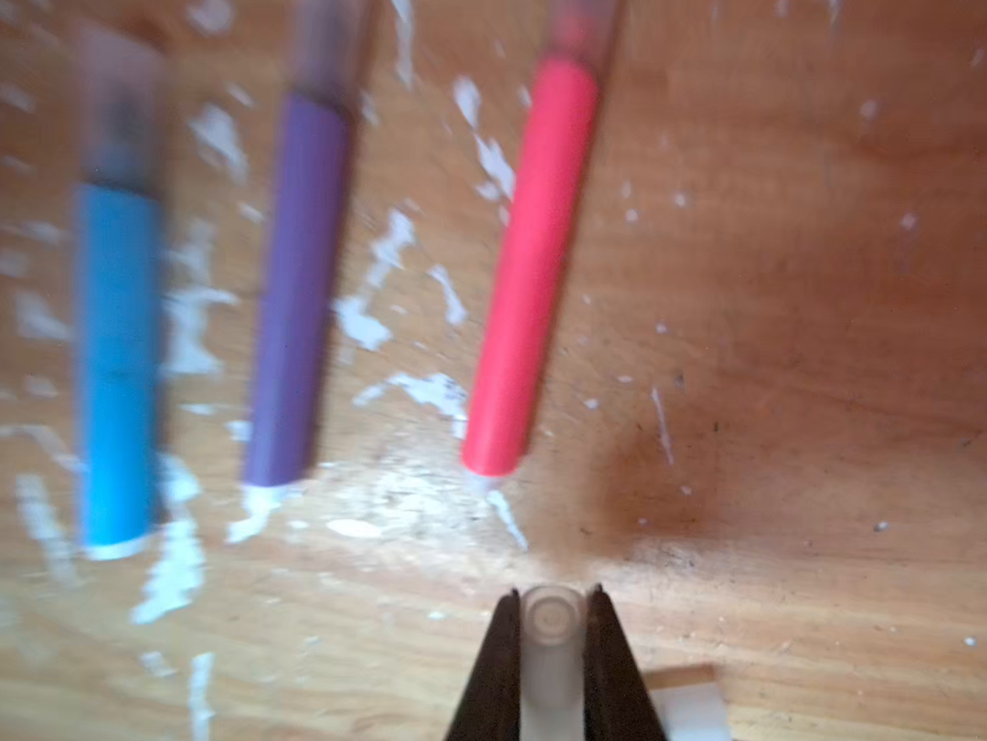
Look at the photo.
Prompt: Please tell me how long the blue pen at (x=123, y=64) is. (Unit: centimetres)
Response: That's around 14.7cm.

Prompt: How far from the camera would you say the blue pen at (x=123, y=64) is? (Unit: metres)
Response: 0.122m from the camera.

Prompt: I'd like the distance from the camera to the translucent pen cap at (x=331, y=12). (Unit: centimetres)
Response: Roughly 11.2cm from the viewpoint.

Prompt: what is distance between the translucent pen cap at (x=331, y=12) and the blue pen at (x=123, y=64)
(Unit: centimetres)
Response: My estimate is 6.3cm.

